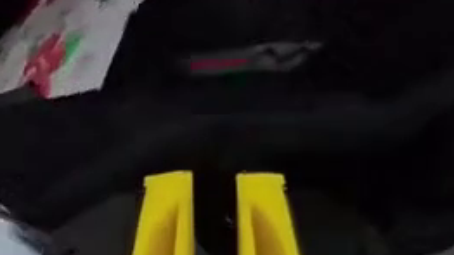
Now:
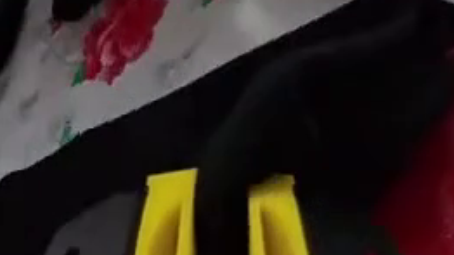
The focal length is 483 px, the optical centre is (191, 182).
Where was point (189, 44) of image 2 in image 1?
out of view
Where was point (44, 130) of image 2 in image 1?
out of view
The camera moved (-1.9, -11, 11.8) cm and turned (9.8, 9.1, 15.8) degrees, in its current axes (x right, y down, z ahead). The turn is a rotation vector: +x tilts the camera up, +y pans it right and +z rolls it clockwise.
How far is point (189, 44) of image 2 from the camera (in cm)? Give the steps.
Same point in image 1: out of view, so can't triangulate
Depth by eye ≈ 47.5 cm
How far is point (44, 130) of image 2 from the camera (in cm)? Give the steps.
Same point in image 1: out of view, so can't triangulate
Depth by eye ≈ 63.2 cm
